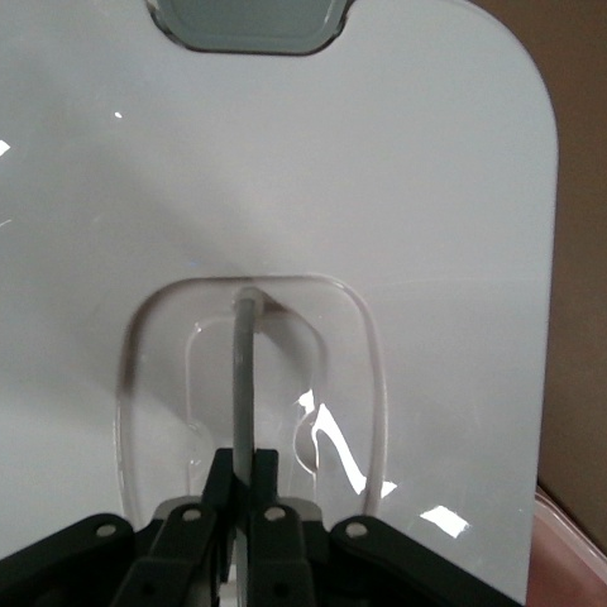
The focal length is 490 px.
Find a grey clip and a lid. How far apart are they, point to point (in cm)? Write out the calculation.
Grey clip: at (245, 23), depth ~ 17.2 cm
Lid: at (221, 190), depth ~ 18.5 cm
Offset across the image ~ 5.7 cm
Depth offset = 18.5 - 17.2 = 1.3 cm
Distance = sqrt(offset across the image**2 + depth offset**2) = sqrt(5.7**2 + 1.3**2) = 5.8 cm
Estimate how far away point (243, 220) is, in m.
0.19
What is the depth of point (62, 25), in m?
0.16
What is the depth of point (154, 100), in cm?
17.6
